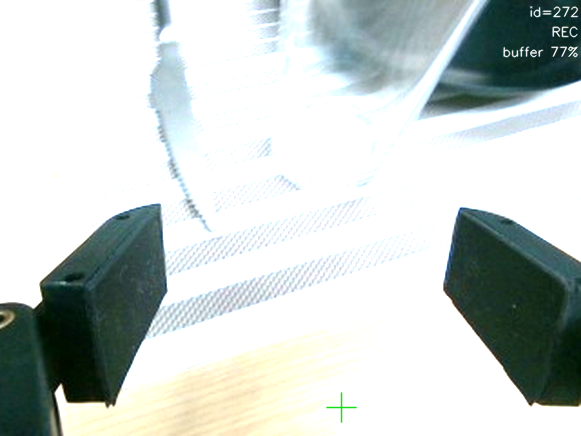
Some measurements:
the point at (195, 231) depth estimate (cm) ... 17
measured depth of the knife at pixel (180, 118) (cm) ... 19
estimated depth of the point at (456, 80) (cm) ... 20
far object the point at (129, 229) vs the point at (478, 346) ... point at (478, 346)
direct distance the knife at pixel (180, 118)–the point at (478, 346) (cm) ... 17
